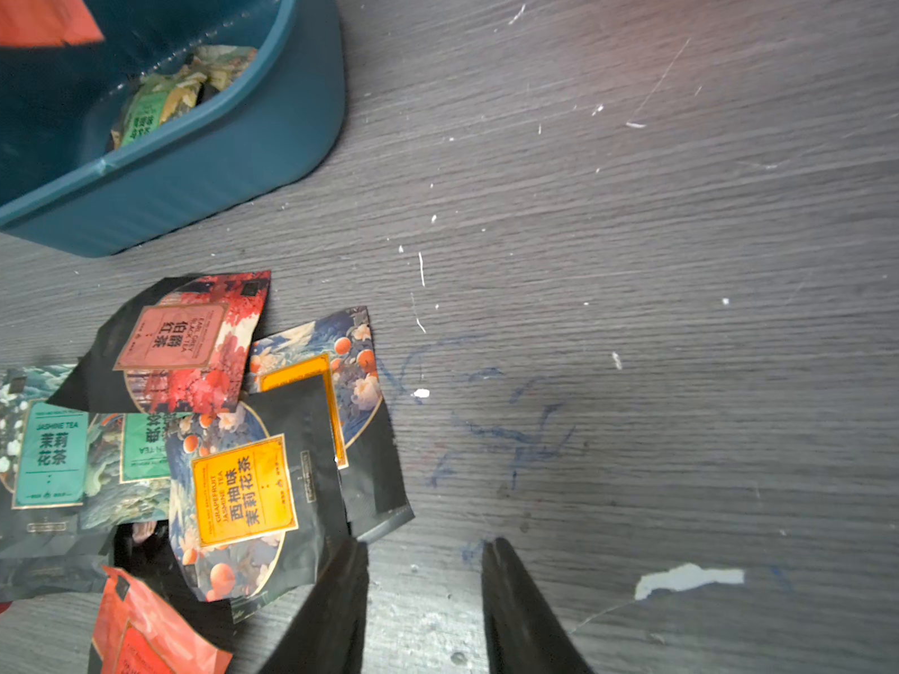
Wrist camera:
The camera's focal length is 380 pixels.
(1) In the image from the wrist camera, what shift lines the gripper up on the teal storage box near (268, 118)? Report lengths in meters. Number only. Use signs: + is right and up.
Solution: (-0.077, +0.095)
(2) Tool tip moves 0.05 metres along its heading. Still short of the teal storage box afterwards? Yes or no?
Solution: Yes
